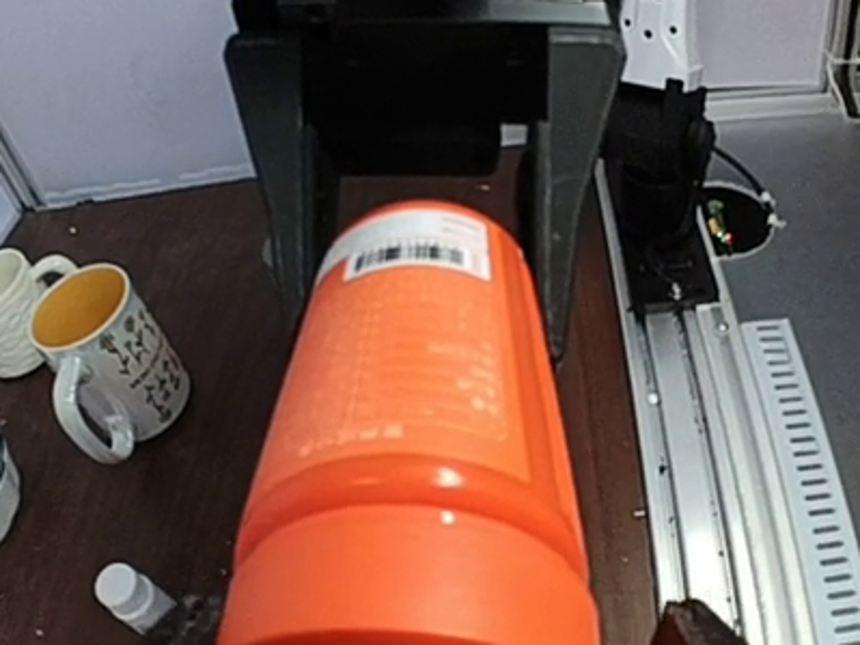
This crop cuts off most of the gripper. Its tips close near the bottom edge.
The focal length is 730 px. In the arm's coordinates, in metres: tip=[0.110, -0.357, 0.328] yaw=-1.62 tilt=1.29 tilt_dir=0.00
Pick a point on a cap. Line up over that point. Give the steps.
Cap: pixel (406, 633)
Going straight down, the gripper lands at: (444, 642)
Error right in the image ~ 0.001 m
Error up in the image ~ -0.009 m
Image right, in the arm's axes = (cos(yaw), sin(yaw)) = (cos(-1.62), sin(-1.62)) = (-0.049, -0.999)
Image up, in the arm's axes = (-sin(yaw), cos(yaw)) = (0.999, -0.049)
Move = error right * image right + error up * image up = 0.001 * (-0.049, -0.999) + (-0.009) * (0.999, -0.049) = (-0.009, -0.001) m
Goal = tip + move = (0.110, -0.357) + (-0.009, -0.001) = (0.101, -0.358) m
Distance to move = sqrt((-0.009)**2 + (-0.001)**2) = 0.009 m
Lined up before the move (within 0.02 m)? 0.009 < 0.02, so yes
